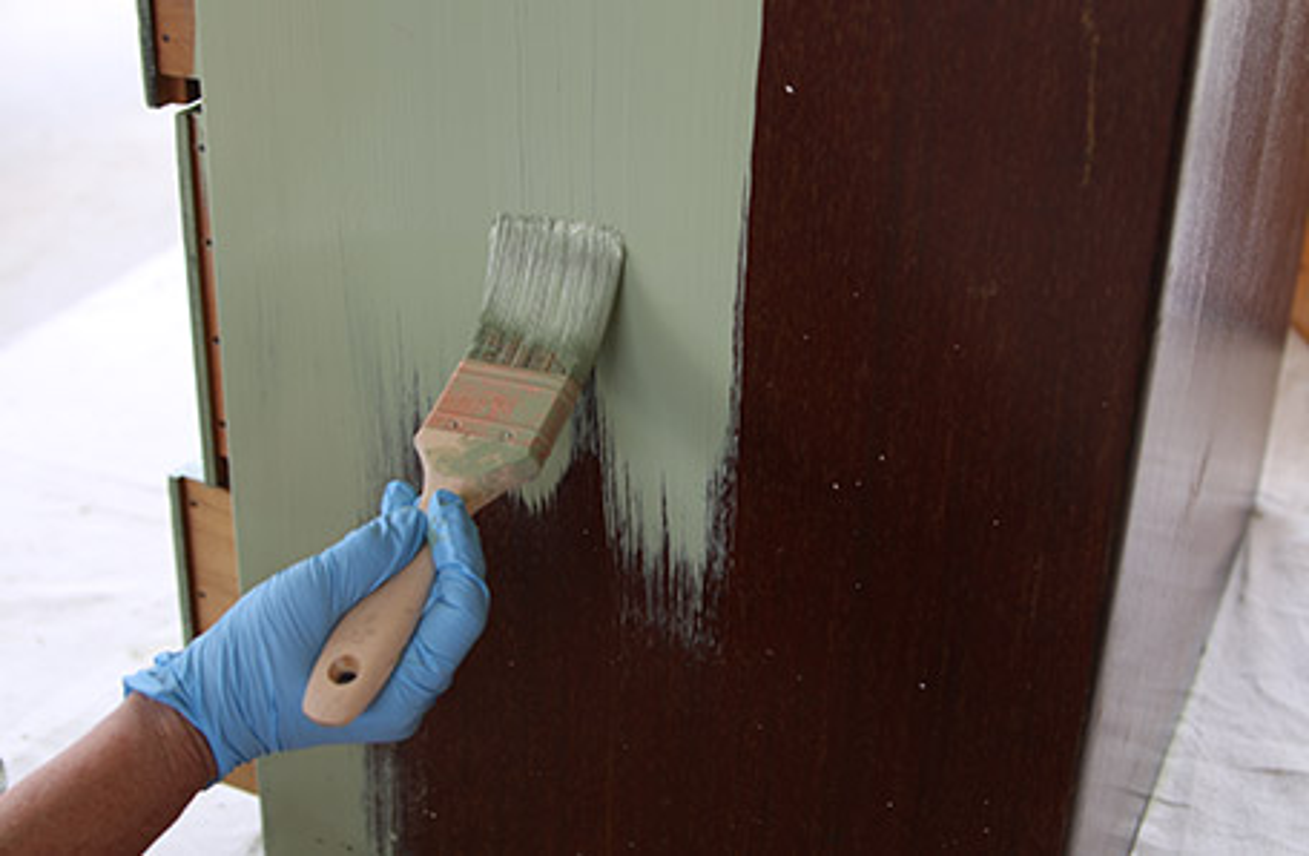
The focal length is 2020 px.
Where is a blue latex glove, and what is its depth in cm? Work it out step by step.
Position in the image: (302, 619)
Edges: (188, 719), (480, 550)
Size in pixels = sqrt((480 - 188)^2 + (719 - 550)^2) = 337 px
True size ≈ 13.5 cm
Distance = focal length * true size / size in pixels = 2020 * 13.5 / 337 = 80.9 cm
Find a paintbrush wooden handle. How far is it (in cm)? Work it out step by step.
Position in the image: (377, 627)
Edges: (317, 722), (469, 484)
Size in pixels = sqrt((469 - 317)^2 + (722 - 484)^2) = 282 px
True size ≈ 11.1 cm
Distance = focal length * true size / size in pixels = 2020 * 11.1 / 282 = 79.5 cm
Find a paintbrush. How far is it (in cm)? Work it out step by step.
Position in the image: (483, 423)
Edges: (328, 722), (587, 228)
Size in pixels = sqrt((587 - 328)^2 + (722 - 228)^2) = 558 px
True size ≈ 22.4 cm
Distance = focal length * true size / size in pixels = 2020 * 22.4 / 558 = 81.1 cm
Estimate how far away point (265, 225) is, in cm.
87.9
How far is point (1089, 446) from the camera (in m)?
0.745
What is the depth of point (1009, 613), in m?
0.781
